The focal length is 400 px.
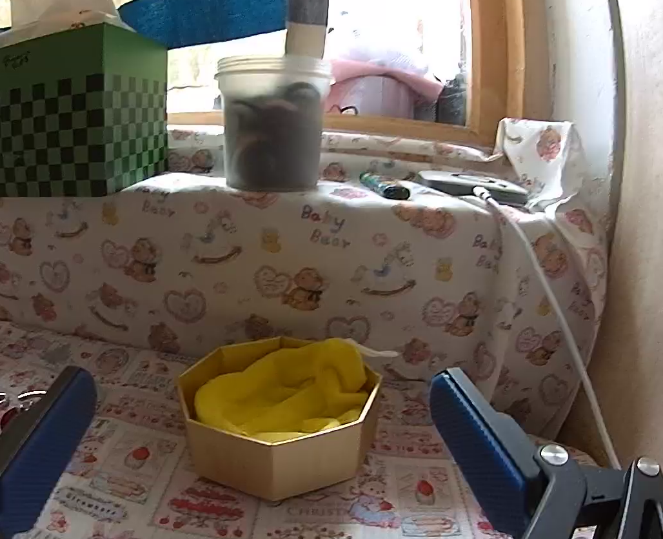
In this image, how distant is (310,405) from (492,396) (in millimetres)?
187

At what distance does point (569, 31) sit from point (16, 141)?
1.762 ft

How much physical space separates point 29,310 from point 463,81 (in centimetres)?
55.3

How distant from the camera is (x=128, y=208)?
276 mm

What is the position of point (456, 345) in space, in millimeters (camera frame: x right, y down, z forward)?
(107, 63, 318)

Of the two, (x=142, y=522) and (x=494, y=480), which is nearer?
(x=494, y=480)

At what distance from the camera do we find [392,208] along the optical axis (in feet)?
0.917

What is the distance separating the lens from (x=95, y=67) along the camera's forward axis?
21.5 centimetres

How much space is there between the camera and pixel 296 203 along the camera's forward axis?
0.278 meters

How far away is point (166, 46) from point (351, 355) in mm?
328

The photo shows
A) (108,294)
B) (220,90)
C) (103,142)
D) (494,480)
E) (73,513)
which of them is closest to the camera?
(494,480)

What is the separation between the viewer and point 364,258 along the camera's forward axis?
0.285 metres

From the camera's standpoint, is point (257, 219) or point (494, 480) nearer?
point (494, 480)

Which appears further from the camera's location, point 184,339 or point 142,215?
point 184,339

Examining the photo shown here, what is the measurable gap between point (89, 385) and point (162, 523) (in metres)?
0.123

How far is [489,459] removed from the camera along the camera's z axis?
0.247ft

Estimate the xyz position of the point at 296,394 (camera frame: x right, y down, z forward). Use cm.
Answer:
(-2.2, 8.5, 25.9)

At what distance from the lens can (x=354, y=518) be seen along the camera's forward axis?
0.180 metres

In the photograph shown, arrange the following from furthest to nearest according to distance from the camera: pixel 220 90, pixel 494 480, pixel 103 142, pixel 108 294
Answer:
pixel 108 294
pixel 220 90
pixel 103 142
pixel 494 480

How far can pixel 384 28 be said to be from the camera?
0.429 m

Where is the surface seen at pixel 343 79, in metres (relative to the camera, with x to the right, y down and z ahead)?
(0.021, -0.228, 0.440)

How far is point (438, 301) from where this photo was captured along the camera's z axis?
299 mm
